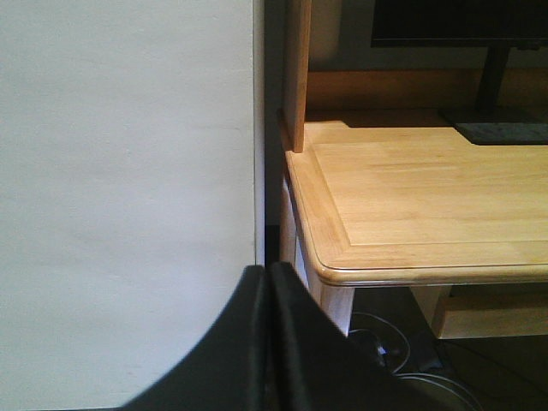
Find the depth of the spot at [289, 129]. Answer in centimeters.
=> 72.8 centimeters
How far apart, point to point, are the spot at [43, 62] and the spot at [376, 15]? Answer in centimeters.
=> 50.6 centimeters
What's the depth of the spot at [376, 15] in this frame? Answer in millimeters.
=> 673 millimeters
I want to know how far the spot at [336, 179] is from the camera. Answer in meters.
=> 0.615 meters
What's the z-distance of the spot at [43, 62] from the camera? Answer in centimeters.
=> 61.4 centimeters
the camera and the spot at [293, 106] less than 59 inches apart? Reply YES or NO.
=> YES
